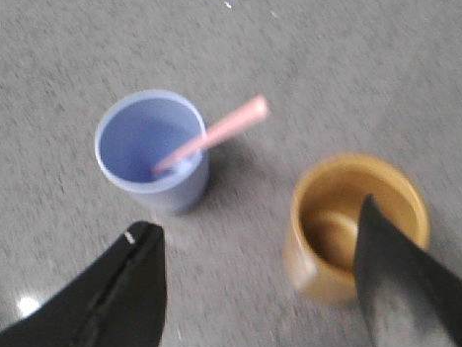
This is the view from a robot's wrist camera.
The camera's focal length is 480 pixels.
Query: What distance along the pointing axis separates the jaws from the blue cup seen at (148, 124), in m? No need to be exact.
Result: 0.26 m
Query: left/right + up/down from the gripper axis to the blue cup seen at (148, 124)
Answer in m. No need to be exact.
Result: 0.08 m to the left / 0.07 m down
